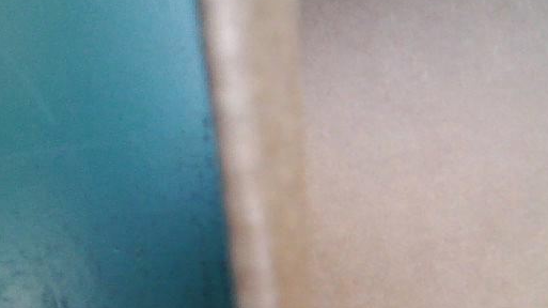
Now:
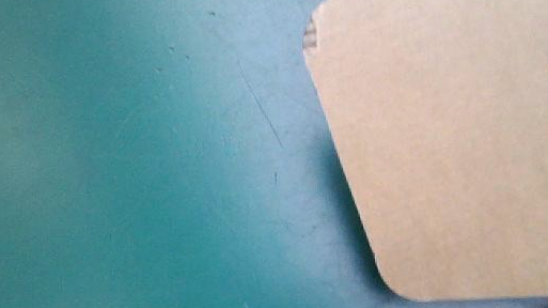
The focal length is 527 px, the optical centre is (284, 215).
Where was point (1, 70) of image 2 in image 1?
out of view
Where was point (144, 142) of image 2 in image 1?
out of view
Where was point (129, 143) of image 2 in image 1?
out of view
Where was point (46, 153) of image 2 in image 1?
out of view
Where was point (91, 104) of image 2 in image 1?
out of view
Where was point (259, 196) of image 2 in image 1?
out of view
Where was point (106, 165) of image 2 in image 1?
out of view
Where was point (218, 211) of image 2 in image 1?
out of view
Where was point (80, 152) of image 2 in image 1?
out of view
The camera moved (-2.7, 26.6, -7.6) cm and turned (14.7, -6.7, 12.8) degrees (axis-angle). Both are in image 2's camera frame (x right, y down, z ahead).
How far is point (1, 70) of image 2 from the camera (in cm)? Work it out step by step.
Same point in image 1: out of view, so can't triangulate
Depth ~ 30.0 cm
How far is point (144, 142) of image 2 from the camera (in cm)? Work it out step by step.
Same point in image 1: out of view, so can't triangulate
Depth ~ 28.5 cm
